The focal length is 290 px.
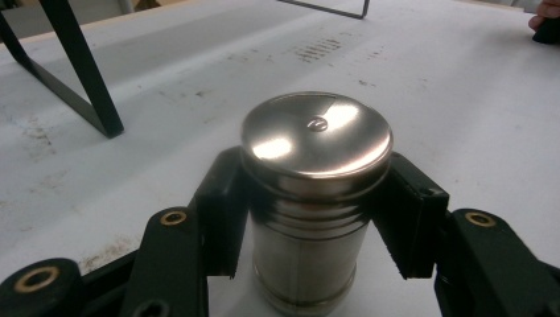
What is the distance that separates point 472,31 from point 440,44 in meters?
0.079

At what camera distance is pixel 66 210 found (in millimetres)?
154

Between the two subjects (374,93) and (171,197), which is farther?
(374,93)

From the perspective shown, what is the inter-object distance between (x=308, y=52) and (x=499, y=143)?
199 mm

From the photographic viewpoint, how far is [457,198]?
0.536ft

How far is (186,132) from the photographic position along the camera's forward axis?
20.5 centimetres

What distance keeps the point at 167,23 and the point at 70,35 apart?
0.858ft

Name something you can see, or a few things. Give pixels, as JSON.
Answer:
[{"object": "steel canister", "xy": [316, 198]}]

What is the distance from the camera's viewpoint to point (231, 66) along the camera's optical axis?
286 mm

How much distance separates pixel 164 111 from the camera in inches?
8.86

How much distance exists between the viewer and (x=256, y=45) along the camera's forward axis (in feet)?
1.075

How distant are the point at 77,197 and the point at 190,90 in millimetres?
126

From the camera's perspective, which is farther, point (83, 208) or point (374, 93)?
point (374, 93)

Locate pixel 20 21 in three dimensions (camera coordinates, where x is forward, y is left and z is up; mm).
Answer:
(1287, 1171, 619)

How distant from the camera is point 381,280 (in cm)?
12.8

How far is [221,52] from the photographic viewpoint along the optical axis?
0.312 m

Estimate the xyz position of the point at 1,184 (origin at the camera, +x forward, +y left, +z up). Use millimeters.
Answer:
(167, 163, -15)

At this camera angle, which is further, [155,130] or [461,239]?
[155,130]
